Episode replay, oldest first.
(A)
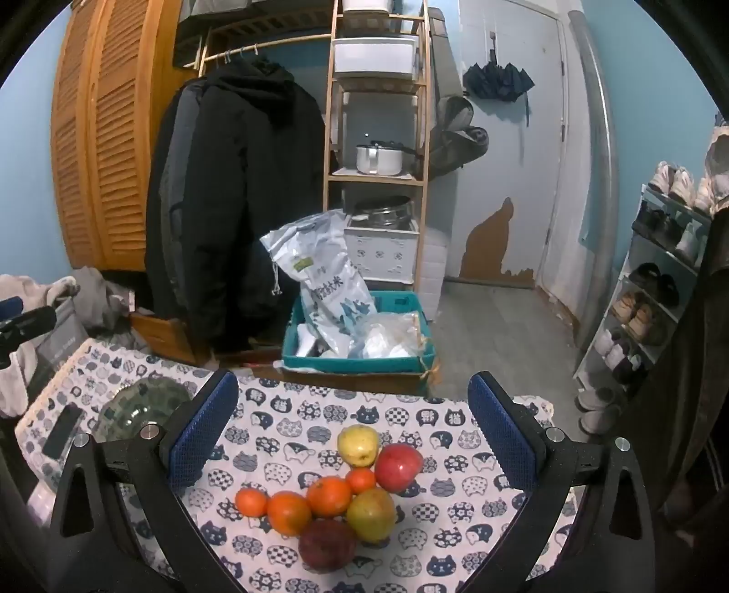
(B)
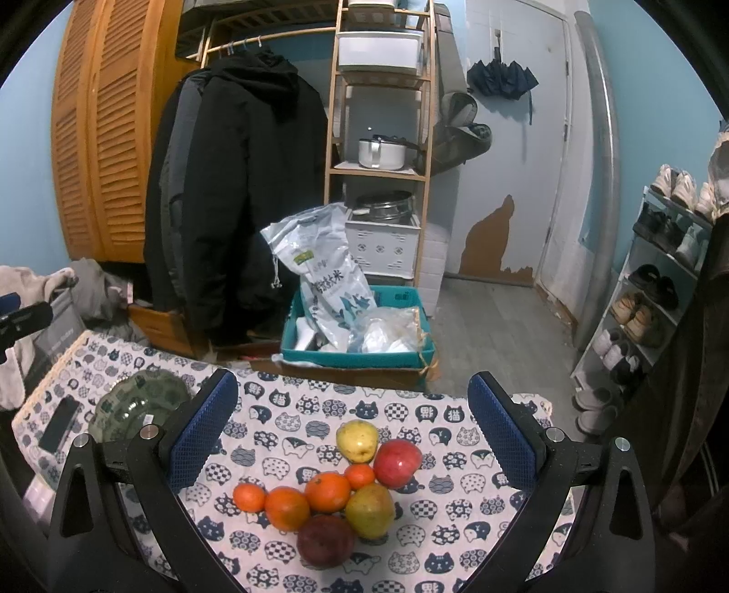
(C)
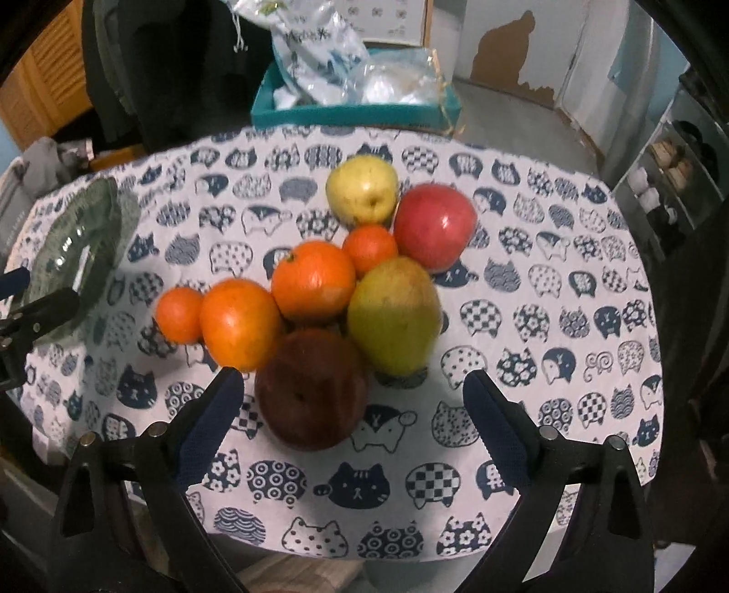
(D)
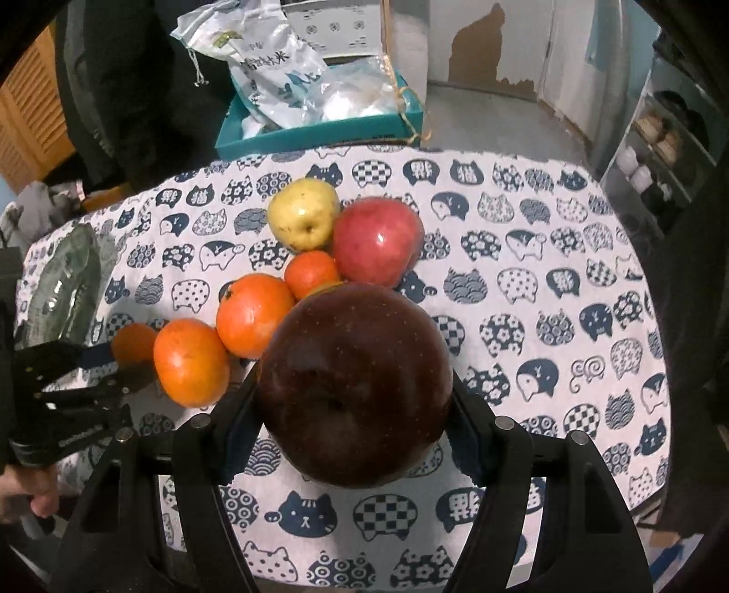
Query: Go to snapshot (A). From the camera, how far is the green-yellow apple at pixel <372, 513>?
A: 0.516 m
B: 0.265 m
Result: B: 0.265 m
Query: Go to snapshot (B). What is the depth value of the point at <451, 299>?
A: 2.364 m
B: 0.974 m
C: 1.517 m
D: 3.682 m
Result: C: 1.517 m
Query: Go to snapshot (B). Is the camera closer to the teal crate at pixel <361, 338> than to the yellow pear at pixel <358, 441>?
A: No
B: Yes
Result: A: No
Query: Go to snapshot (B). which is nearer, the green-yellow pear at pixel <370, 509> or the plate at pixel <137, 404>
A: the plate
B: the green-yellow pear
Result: B: the green-yellow pear
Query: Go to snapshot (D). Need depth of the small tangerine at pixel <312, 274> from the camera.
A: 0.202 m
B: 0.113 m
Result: A: 0.202 m
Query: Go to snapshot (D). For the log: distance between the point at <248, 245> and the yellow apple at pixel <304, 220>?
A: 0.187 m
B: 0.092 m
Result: B: 0.092 m
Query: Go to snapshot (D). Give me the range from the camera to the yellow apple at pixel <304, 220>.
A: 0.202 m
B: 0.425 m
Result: A: 0.202 m
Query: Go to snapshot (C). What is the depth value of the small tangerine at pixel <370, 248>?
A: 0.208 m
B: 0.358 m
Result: A: 0.208 m
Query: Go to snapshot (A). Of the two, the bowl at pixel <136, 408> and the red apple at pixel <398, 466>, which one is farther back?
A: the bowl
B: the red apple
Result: A: the bowl
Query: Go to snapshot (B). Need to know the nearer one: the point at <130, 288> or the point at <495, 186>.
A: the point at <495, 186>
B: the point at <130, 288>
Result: B: the point at <130, 288>
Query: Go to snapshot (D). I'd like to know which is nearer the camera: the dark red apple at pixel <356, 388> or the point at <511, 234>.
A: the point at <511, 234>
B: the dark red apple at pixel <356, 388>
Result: B: the dark red apple at pixel <356, 388>
